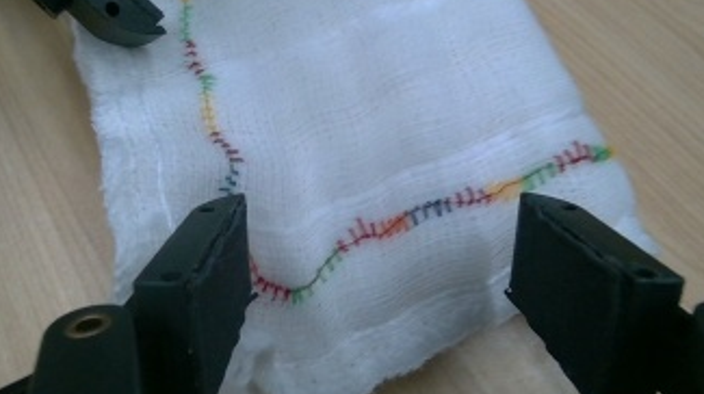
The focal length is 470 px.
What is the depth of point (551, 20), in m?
0.179
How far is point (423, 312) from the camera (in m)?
0.113
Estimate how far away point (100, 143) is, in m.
0.110
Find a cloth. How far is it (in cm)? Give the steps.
Position in the image: (349, 89)
Edges: (115, 255), (538, 27)
Span in the image = sqrt((538 - 115)^2 + (255 - 27)^2) = 481 px
Physical span: about 11.9 cm
Depth = focal length * physical span / span in the image = 470 * 11.9 / 481 = 11.6 cm
